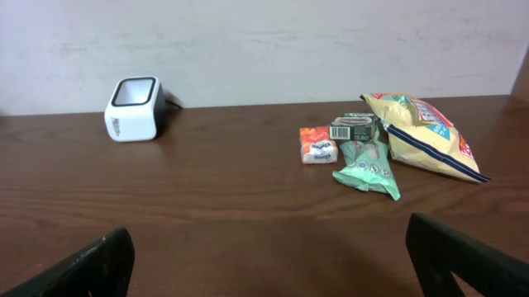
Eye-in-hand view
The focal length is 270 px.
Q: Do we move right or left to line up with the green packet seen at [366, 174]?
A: right
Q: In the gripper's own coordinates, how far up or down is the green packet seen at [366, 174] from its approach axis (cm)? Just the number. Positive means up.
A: -10.0
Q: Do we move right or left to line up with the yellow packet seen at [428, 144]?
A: right
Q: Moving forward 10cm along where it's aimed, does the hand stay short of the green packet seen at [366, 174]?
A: yes
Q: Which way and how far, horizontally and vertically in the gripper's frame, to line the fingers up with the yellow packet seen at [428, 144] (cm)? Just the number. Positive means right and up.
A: (21.4, -6.9)
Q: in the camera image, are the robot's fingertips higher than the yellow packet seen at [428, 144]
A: no
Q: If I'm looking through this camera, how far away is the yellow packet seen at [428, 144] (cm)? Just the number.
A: 34.5
